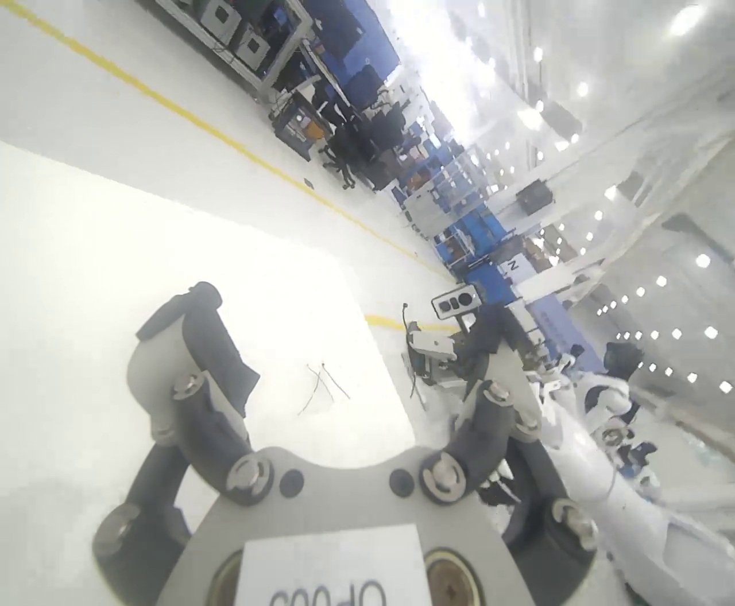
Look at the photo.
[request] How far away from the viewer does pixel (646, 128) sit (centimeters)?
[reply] Around 404.2 cm.
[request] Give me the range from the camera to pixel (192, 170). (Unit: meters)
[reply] Around 1.542 m.
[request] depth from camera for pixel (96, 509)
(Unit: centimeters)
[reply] It's 23.0 cm away.
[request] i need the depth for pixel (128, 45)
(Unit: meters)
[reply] 1.656 m, roughly.
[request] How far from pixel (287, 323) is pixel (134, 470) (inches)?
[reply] About 12.1 in apart.
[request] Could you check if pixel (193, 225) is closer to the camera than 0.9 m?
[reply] Yes.
